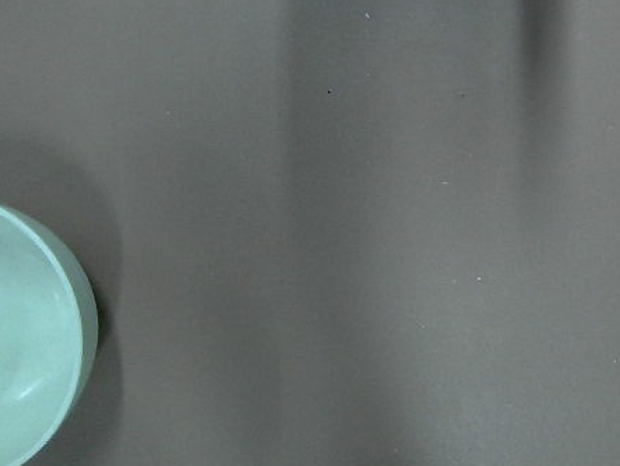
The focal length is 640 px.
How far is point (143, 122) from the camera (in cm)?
33.6
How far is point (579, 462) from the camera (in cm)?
33.5
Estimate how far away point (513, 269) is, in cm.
33.3
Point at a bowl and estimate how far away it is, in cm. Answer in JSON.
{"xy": [25, 310], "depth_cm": 33.9}
